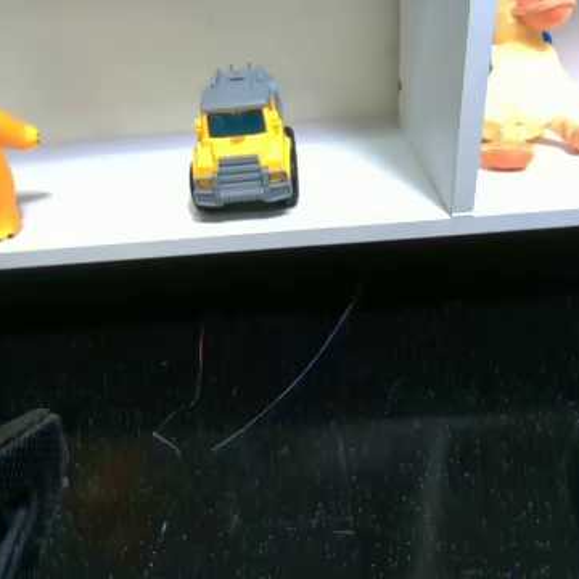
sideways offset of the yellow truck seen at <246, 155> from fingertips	left by 3.6 cm
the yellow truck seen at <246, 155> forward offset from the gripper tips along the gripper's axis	23.4 cm
